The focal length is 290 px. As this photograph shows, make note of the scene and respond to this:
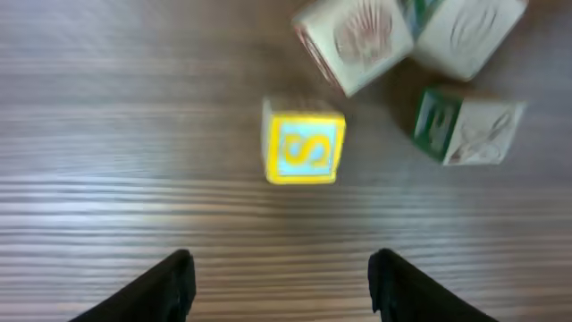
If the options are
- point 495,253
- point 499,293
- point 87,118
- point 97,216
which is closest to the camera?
point 87,118

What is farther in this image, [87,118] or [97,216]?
[97,216]

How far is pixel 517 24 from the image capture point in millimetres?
136

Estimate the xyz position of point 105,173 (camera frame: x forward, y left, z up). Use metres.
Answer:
(0.147, 0.093, -0.006)

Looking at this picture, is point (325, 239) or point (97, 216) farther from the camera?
point (325, 239)

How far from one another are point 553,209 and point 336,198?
157 millimetres

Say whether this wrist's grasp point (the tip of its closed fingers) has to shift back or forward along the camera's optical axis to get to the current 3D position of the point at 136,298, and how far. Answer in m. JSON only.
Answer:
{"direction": "back", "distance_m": 0.033}

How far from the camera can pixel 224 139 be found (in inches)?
5.76

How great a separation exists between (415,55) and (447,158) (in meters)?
0.05

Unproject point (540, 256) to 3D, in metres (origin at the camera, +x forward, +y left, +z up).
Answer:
(0.219, -0.193, -0.072)

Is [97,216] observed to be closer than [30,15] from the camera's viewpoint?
No

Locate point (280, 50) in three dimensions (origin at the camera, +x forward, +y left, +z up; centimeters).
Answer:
(13.0, 0.3, 5.0)

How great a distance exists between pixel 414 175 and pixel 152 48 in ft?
0.50

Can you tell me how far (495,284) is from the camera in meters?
0.23

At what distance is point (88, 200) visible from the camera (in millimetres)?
153

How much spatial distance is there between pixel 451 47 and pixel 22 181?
0.668ft

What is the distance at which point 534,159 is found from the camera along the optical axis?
175 mm

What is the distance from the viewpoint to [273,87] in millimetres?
137

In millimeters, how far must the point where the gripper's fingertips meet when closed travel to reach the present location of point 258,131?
72

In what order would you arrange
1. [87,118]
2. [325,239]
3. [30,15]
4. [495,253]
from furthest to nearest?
[495,253] > [325,239] > [87,118] > [30,15]

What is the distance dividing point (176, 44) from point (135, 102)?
0.03m

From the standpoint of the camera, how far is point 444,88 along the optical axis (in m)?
0.14

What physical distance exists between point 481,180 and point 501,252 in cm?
7.6

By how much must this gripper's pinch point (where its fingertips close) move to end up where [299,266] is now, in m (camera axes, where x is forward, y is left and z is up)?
(0.098, -0.009, -0.036)

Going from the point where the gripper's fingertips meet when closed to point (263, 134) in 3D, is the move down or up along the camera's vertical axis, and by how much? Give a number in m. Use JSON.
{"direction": "up", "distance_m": 0.047}

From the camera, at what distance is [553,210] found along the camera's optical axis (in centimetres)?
19.8

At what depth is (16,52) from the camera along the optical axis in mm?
118
